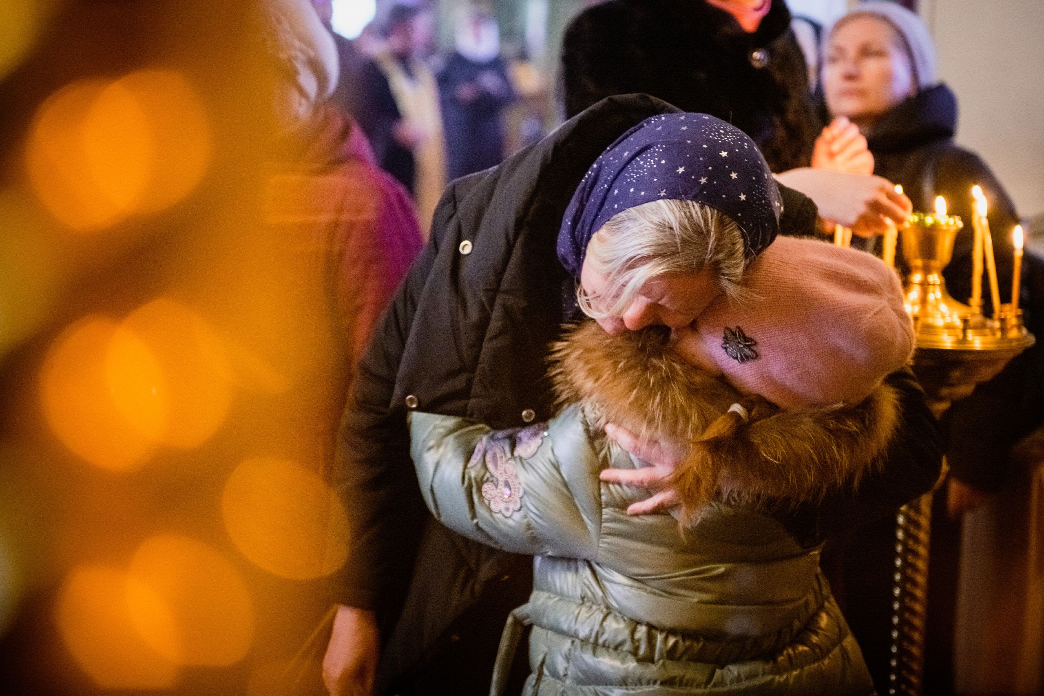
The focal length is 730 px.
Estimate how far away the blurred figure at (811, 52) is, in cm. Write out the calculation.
Edges: (793, 14), (816, 93)
Actual span ≈ 20.9 cm
Apparent span = √((816 - 793)² + (93 - 14)²) = 82 px
Depth = focal length × actual span / apparent span = 730 × 20.9 / 82 = 186.1 cm
